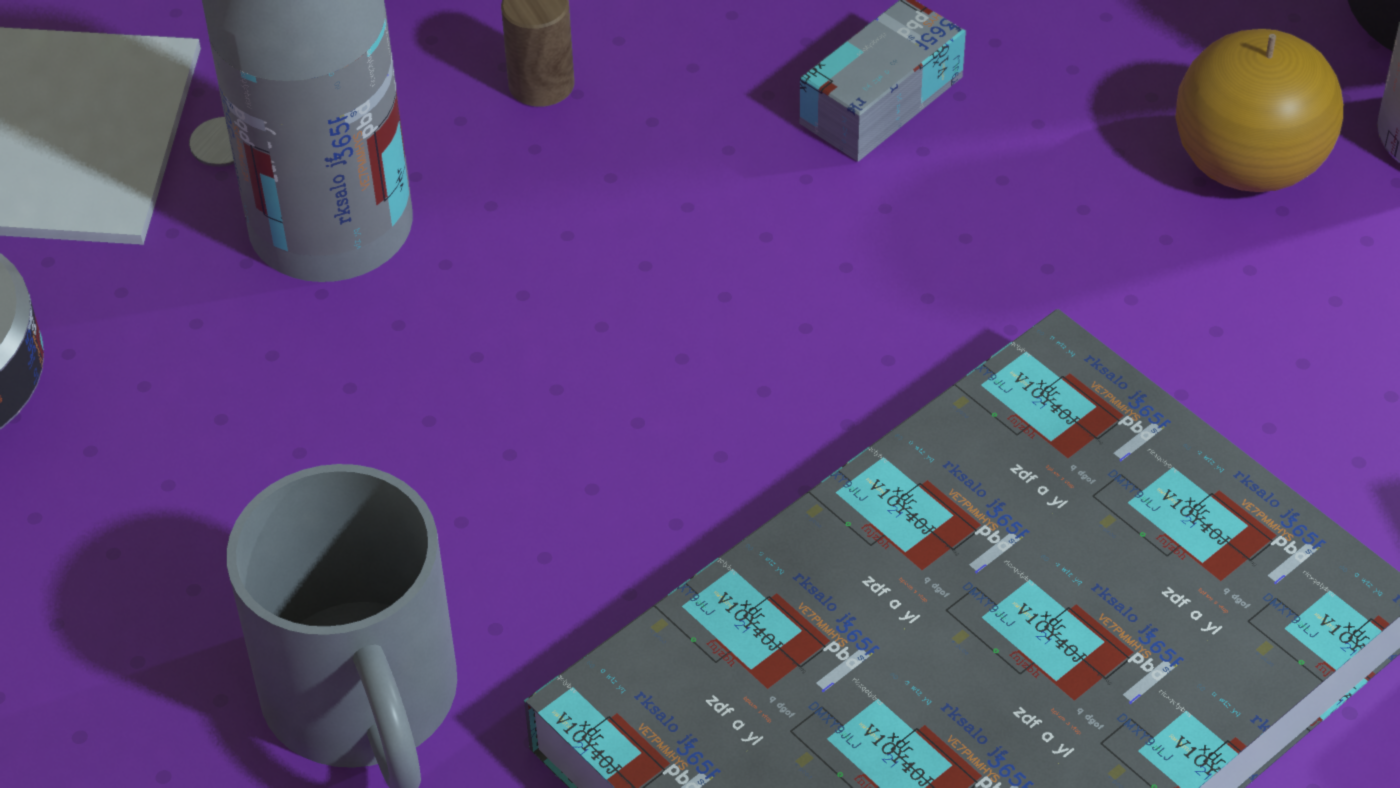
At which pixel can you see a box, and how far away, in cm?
(881, 77), 115.0 cm

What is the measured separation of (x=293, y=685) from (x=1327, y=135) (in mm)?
441

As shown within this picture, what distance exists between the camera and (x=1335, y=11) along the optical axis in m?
1.208

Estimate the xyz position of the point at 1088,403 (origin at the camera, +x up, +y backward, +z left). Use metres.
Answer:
(-0.003, -1.042, -0.136)

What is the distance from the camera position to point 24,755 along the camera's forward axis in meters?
0.994

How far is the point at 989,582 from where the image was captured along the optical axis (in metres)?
0.994

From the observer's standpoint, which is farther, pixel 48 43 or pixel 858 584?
pixel 48 43

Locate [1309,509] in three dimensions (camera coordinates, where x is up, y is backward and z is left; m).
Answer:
(-0.039, -1.011, -0.207)

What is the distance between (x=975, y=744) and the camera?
954mm

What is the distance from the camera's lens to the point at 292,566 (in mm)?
997

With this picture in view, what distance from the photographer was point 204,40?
1.208 meters

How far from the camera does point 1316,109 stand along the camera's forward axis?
1.107 metres

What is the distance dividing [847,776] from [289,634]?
0.598ft

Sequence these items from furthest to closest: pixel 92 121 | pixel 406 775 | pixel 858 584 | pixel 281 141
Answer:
pixel 92 121 > pixel 281 141 > pixel 858 584 > pixel 406 775

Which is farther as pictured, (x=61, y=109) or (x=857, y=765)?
(x=61, y=109)

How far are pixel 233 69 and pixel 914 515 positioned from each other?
28.6 centimetres

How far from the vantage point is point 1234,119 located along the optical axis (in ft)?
3.627

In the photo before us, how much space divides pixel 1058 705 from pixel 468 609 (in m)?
0.208
